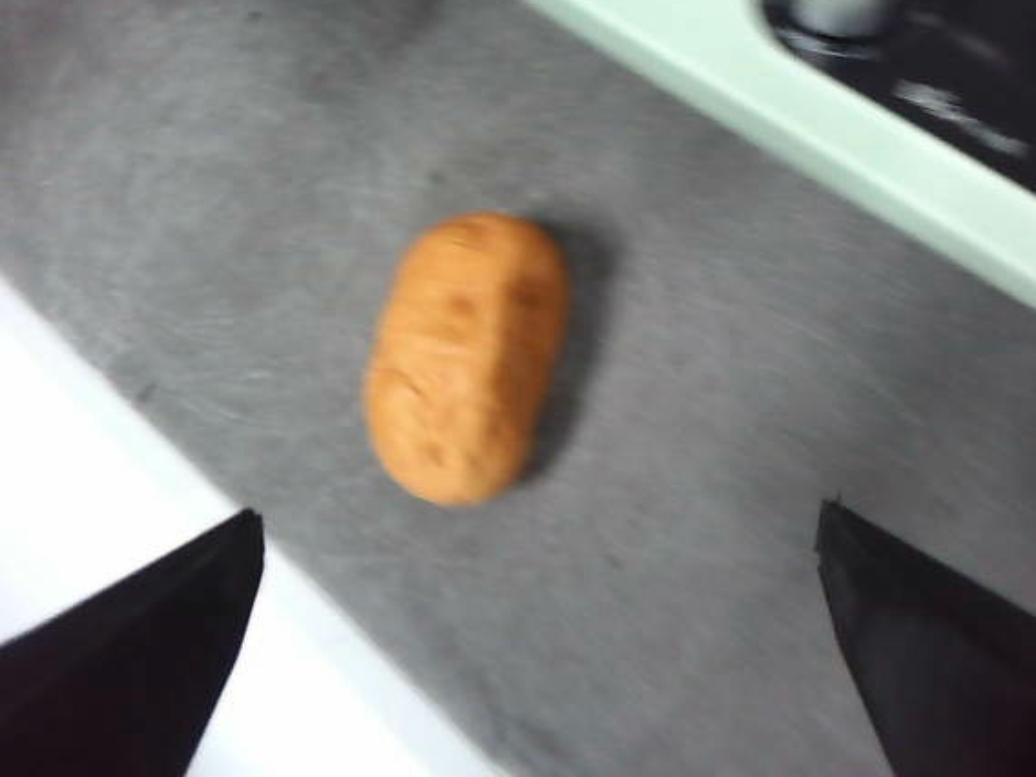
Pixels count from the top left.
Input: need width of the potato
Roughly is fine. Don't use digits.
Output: Six centimetres.
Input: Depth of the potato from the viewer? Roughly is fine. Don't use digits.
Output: Twenty-four centimetres.
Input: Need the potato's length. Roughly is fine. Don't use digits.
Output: Nine centimetres.
